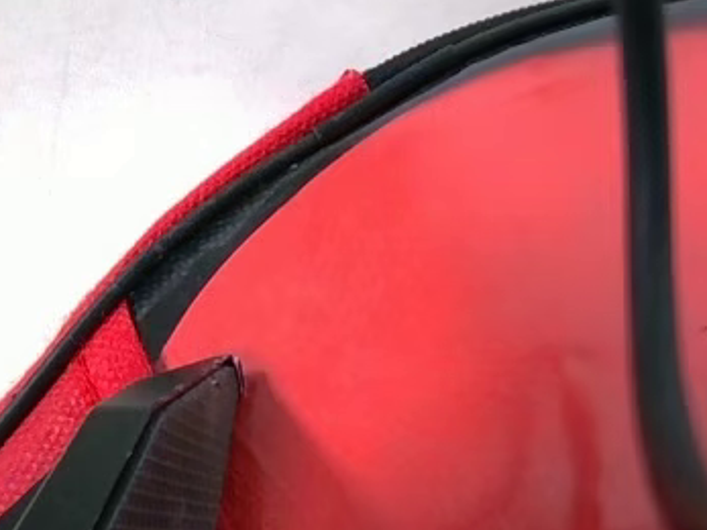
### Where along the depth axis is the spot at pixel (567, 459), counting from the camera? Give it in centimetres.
~9.5 centimetres

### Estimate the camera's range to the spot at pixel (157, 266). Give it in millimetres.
~123 millimetres

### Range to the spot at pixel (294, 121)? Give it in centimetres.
~12.7 centimetres

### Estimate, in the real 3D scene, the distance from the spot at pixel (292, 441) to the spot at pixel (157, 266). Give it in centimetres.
~3.7 centimetres

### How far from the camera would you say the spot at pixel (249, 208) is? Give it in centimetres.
~12.0 centimetres

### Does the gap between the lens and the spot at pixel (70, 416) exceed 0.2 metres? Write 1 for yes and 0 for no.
0

